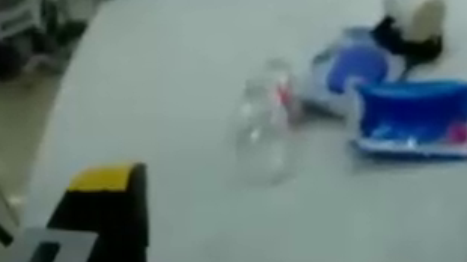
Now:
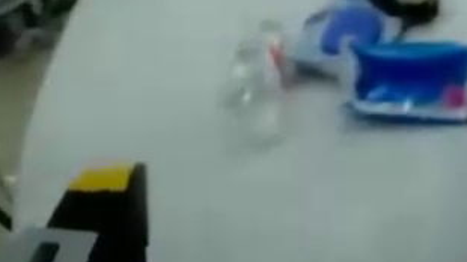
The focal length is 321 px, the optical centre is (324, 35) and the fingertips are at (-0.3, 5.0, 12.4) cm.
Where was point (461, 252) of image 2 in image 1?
out of view
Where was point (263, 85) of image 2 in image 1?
[271, 124]
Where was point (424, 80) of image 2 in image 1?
[428, 118]
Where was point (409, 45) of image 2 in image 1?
[413, 85]
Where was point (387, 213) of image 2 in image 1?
[392, 246]
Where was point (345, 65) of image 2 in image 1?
[351, 104]
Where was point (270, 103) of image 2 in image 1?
[277, 141]
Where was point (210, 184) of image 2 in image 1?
[217, 216]
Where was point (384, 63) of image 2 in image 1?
[389, 102]
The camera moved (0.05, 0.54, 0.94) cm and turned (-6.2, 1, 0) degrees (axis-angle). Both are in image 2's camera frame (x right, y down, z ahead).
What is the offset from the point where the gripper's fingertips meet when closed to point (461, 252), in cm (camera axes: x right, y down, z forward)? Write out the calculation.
Match in image 1: out of view, so can't triangulate
Estimated depth ≈ 17.6 cm
Right of the camera ≈ 9.9 cm
Down from the camera ≈ 15.6 cm
Offset = (right, down, depth) − fingertips = (9.9, 15.6, 17.6) − (-0.3, 5.0, 12.4) = (10.2, 10.6, 5.2) cm
If I closed now, would that point be between the fingertips? no
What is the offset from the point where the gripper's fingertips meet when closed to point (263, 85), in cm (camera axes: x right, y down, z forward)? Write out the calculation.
Match in image 1: (271, 124)
Lens distortion: small
Without the rotation = (271, 124) rotated by (6.2, -1, 0) degrees = (267, 88)
Parallax in x = 267 − 263 = 4 px, too small to triangulate
Estimated depth ≈ 30.0 cm
Right of the camera ≈ -5.8 cm
Down from the camera ≈ 4.8 cm
Offset = (right, down, depth) − fingertips = (-5.8, 4.8, 30.0) − (-0.3, 5.0, 12.4) = (-5.5, -0.2, 17.6) cm
If I closed now, would that point be between the fingertips? no
